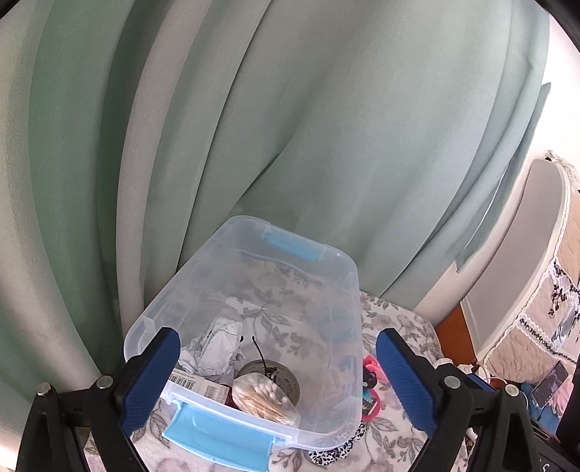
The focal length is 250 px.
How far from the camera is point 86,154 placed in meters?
0.201

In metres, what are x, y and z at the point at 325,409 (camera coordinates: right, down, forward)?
(0.038, 0.170, 0.198)

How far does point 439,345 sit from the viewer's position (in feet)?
1.691

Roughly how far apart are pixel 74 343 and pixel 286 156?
1.392 ft

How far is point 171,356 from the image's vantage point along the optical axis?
0.089m

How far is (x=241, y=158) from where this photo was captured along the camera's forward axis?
41.7 cm

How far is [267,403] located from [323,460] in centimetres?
15.1

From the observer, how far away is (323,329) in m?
0.453

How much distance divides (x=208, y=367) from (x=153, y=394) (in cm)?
18.7

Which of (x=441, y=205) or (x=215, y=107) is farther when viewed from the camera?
(x=441, y=205)

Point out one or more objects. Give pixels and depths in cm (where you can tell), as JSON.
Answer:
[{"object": "barcoded packet", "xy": [197, 381], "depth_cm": 18.7}, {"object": "scrunchie", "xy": [337, 453], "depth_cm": 22.6}, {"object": "clear plastic bin", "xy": [181, 277]}, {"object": "round metal tin", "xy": [287, 381], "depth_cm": 27.4}]

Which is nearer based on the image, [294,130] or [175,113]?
[175,113]

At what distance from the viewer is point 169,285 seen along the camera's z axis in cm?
21.7

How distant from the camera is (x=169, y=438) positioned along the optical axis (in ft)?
0.393

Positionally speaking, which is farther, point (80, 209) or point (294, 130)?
point (294, 130)

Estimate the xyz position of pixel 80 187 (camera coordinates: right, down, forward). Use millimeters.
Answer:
(-250, -67, 214)

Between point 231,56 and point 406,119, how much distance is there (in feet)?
0.989

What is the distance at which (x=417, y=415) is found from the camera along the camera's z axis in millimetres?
60
